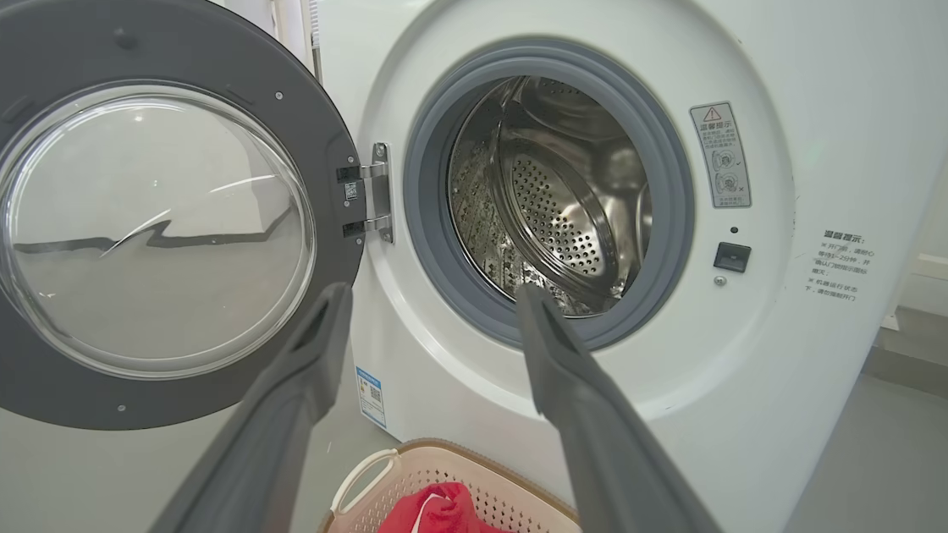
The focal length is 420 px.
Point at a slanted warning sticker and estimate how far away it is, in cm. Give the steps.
Location: (713, 117)
Endpoints: (709, 104), (736, 207)
Span in pixels = sqrt((736 - 709)**2 + (207 - 104)**2) = 106 px
Actual span ~ 8.2 cm
Distance = focal length * actual span / span in pixels = 420 * 8.2 / 106 = 32.5 cm
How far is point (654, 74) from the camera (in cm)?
33.2
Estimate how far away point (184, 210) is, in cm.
41.8
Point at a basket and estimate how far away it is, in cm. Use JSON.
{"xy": [517, 506], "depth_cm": 53.1}
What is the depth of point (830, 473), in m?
0.665
